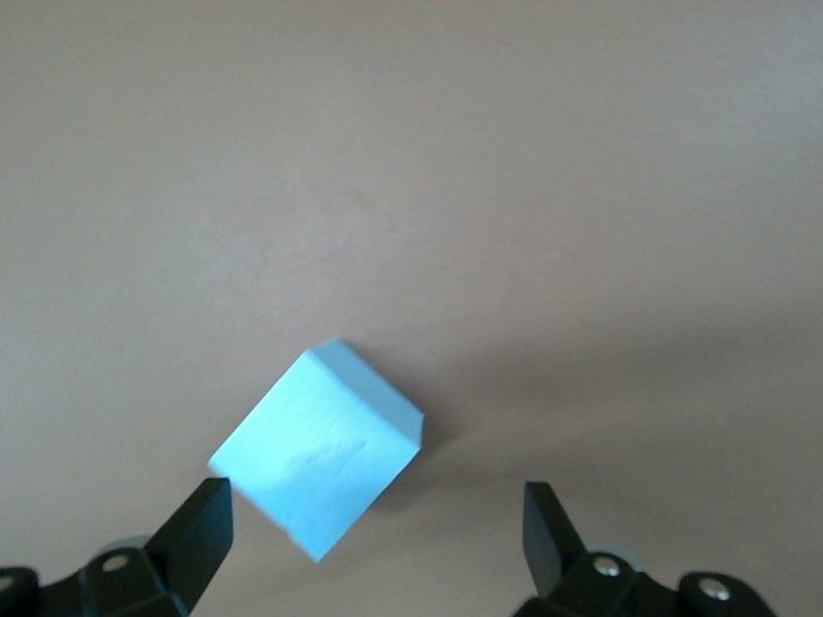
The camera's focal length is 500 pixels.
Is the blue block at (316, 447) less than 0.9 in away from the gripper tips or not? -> No.
